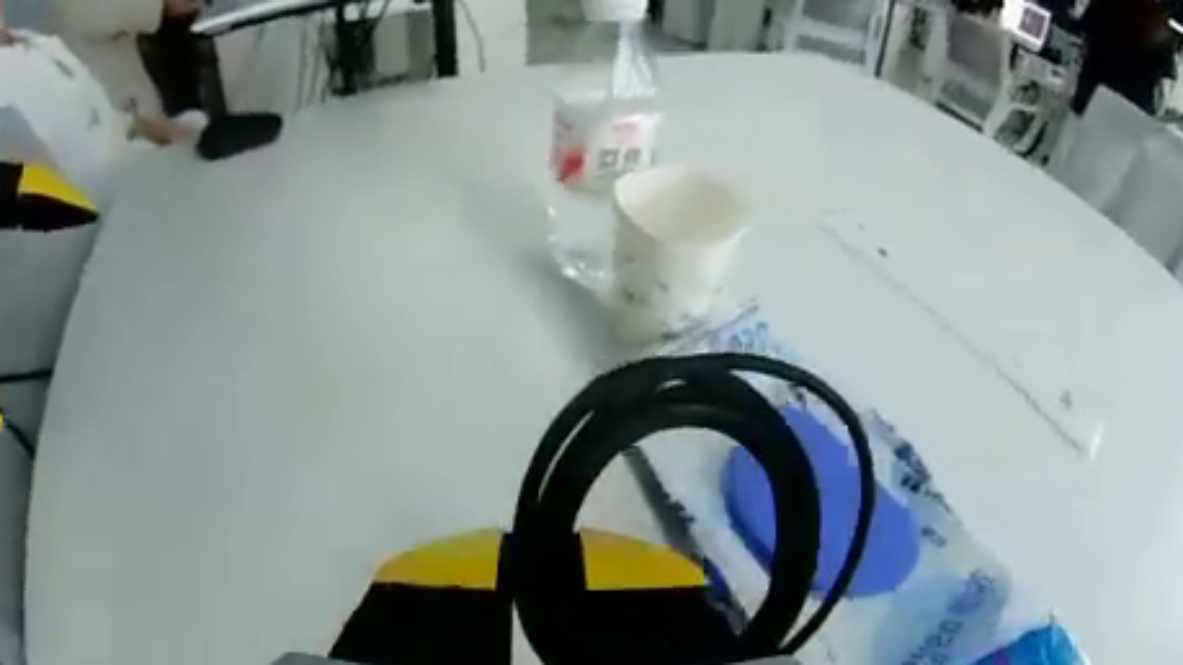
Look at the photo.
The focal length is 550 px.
<question>To move the view from the paper cup over to the blue disc, should the camera pan left or right?</question>
<answer>right</answer>
<question>Which side of the blue disc is the inner side, facing the paper cup, in the image, right or left?</question>
<answer>left</answer>
<question>In standard image coordinates, where y grows downward, which of the paper cup or the blue disc has the smaller y value?</question>
<answer>the paper cup</answer>
